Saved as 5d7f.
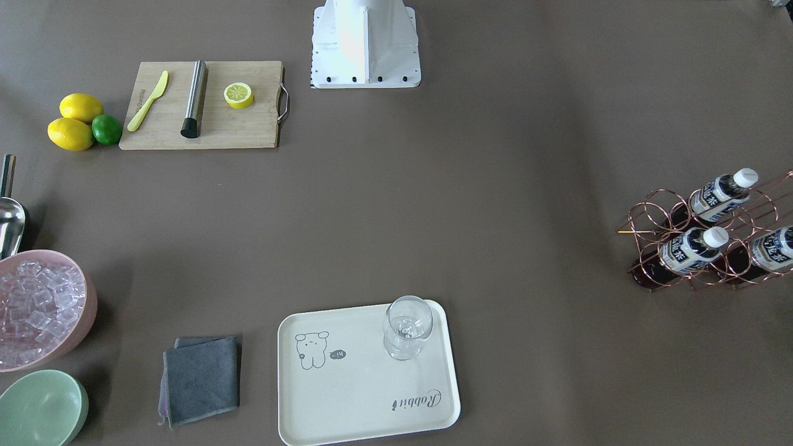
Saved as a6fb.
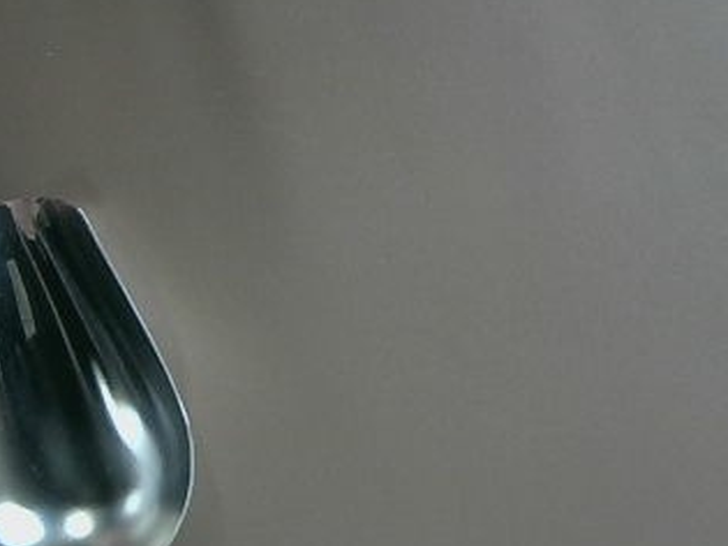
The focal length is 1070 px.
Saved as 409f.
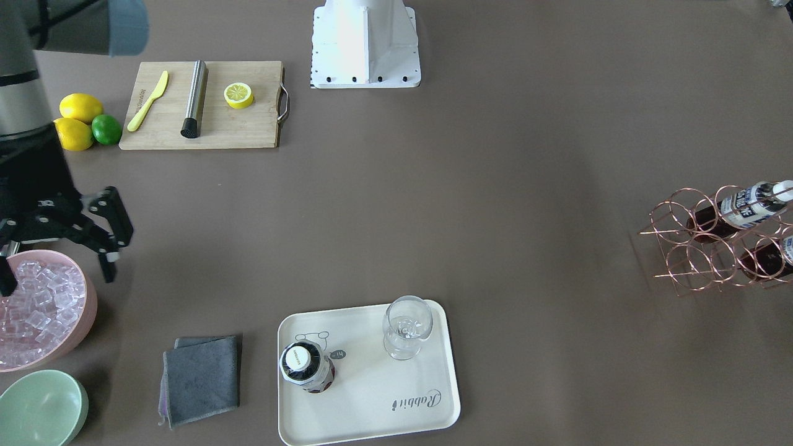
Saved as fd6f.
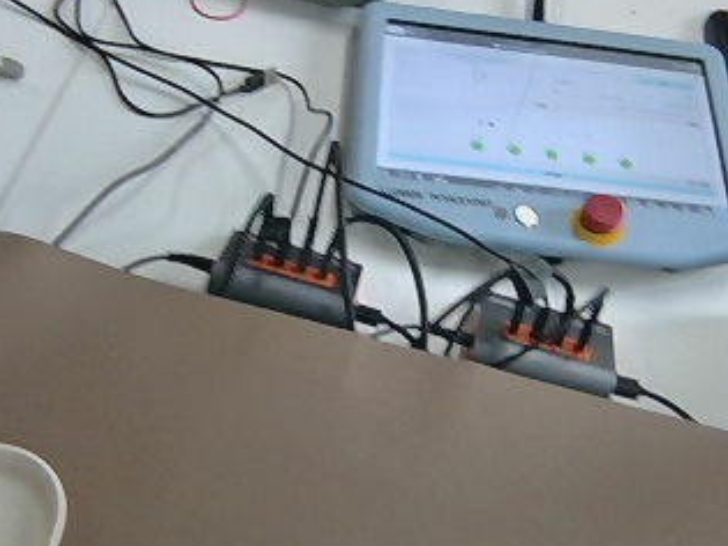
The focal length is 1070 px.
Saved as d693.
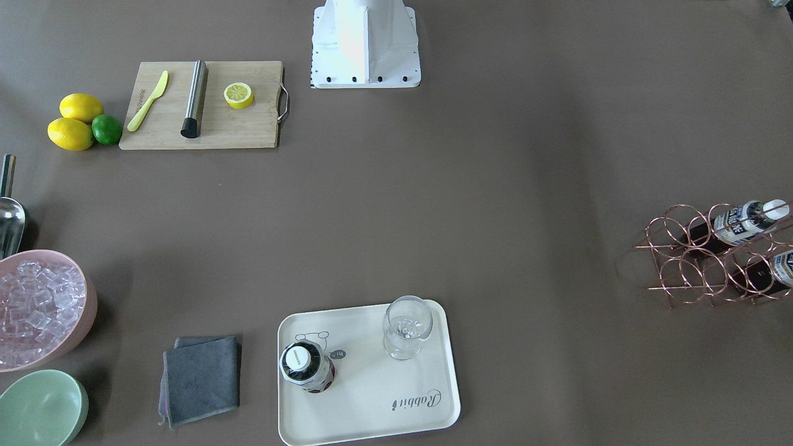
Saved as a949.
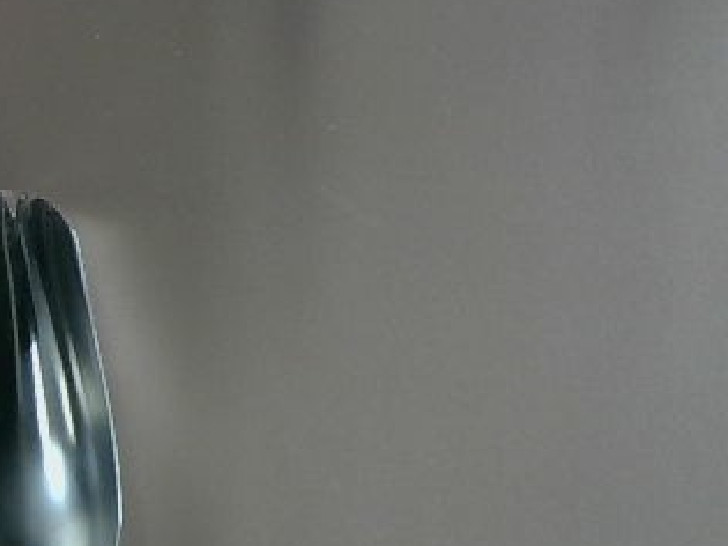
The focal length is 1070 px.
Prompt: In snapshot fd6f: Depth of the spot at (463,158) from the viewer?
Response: 742 mm.

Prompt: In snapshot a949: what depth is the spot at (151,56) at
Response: 339 mm.

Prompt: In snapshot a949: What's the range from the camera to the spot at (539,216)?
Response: 343 mm.

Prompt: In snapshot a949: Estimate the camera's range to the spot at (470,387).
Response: 346 mm.

